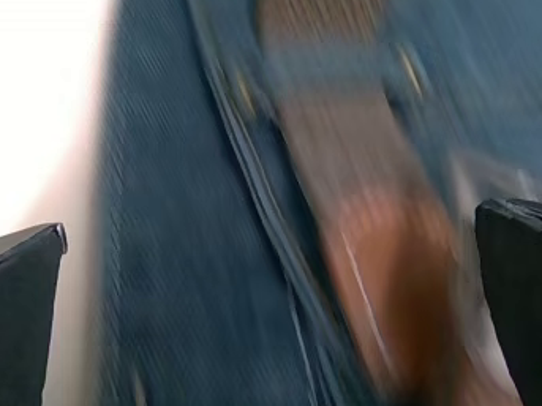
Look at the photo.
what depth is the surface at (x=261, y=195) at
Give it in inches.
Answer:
around 5.0 inches
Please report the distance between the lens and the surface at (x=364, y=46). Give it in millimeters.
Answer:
around 149 millimeters
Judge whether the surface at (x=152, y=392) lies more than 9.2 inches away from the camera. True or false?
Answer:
false
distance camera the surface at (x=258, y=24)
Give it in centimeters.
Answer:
around 14.3 centimeters
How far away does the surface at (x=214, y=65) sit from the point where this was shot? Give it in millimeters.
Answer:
around 137 millimeters
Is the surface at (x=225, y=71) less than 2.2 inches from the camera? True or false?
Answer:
false
